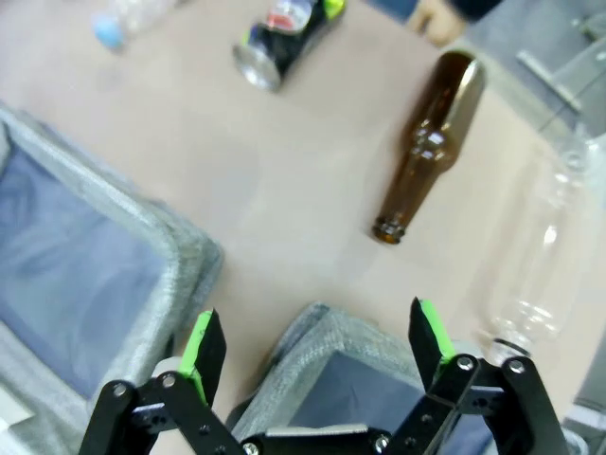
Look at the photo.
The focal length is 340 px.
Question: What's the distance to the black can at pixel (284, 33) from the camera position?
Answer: Approximately 24.8 centimetres

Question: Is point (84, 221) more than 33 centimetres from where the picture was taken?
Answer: No

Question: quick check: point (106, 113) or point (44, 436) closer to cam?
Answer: Point (44, 436)

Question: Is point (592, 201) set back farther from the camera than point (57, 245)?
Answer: Yes

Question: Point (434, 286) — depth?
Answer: Approximately 29.0 centimetres

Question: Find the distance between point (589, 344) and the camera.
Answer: Approximately 30.3 centimetres

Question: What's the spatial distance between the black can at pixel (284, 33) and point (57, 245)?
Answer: Approximately 27.0 centimetres

